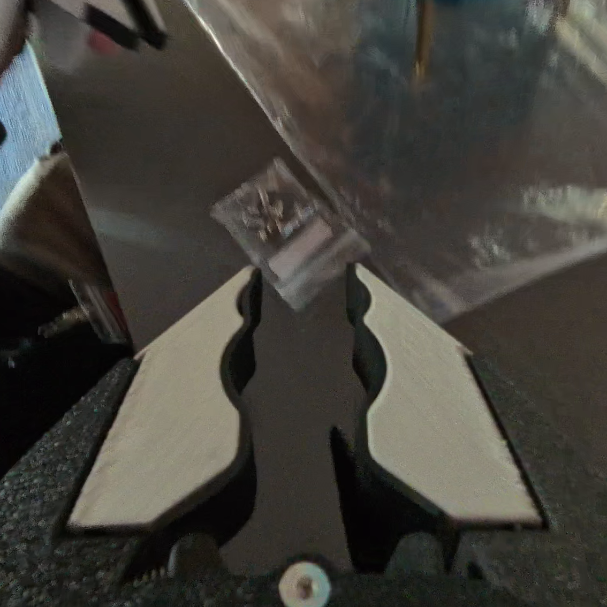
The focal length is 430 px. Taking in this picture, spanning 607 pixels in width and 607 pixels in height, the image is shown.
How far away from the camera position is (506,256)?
0.545ft

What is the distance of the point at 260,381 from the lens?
0.572ft

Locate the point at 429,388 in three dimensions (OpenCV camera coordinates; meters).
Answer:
(0.025, 0.017, 0.085)

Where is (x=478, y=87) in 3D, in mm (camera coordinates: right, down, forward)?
(76, -93, 188)

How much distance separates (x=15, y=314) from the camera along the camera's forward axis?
302 millimetres

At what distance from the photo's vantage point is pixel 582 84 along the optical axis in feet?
0.58

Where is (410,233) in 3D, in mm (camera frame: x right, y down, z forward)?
(44, -28, 177)

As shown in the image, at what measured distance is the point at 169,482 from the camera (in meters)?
0.07

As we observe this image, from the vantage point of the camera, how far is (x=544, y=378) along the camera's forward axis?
15.2 cm

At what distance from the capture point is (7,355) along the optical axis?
10.75 inches

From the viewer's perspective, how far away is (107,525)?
62 millimetres

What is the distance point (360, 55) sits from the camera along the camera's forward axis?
8.11 inches
